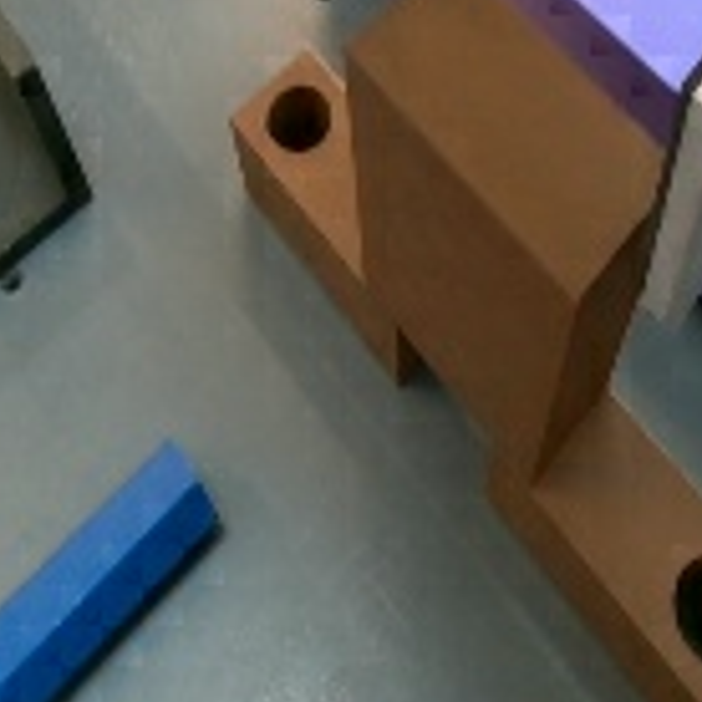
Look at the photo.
(1) What is the distance between the camera and the spot at x=150, y=536 (millimeters)? A rough figure will do. Just the number.
Solution: 206
(2) For the spot at x=144, y=658 and the spot at x=684, y=256, whose distance to the camera is larger?
Solution: spot at x=144, y=658
(3) camera to the spot at x=511, y=495 distance pls
[millimeters] A rough figure will do. Just the number.
Solution: 202
(4) Depth reading at the spot at x=33, y=440 (millimeters)? A rough figure will do. Just the number.
Solution: 237
(5) how far away is the spot at x=272, y=455 from the camera in this shot
[millimeters] A rough figure will do. Just the number.
Solution: 230
(6) How far from the camera would you say the spot at x=460, y=607 is (millimeters)? A rough figure will do. Just the number.
Solution: 212
